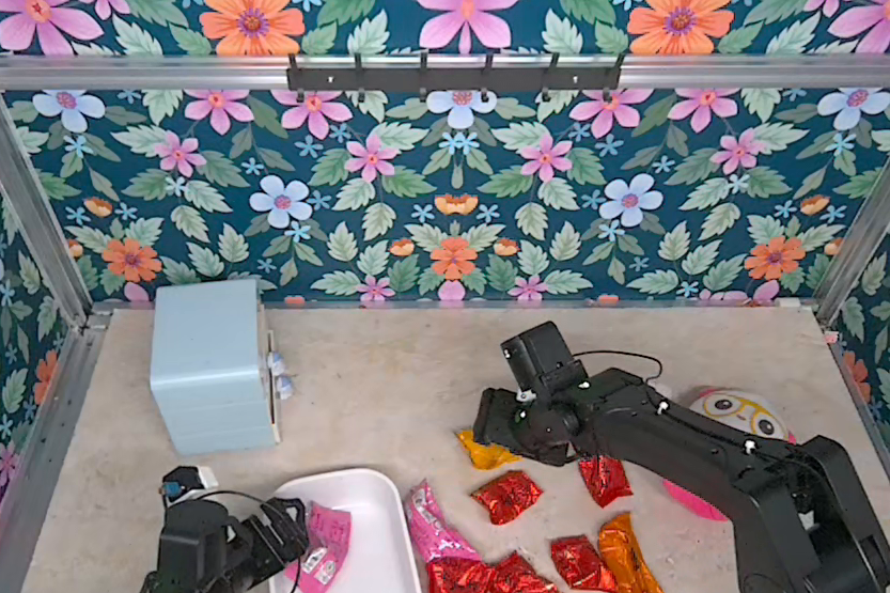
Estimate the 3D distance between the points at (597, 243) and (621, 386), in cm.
49.8
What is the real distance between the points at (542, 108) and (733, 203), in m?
0.33
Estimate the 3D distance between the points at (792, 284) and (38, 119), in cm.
113.0
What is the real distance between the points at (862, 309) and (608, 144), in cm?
48.3
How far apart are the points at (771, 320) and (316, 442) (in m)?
0.73
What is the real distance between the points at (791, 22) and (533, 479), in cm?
62.7
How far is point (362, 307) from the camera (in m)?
1.25
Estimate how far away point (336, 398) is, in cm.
112.5
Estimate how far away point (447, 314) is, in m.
1.22
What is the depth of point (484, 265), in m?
1.21
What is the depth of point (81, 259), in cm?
119.9
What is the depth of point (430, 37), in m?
0.93
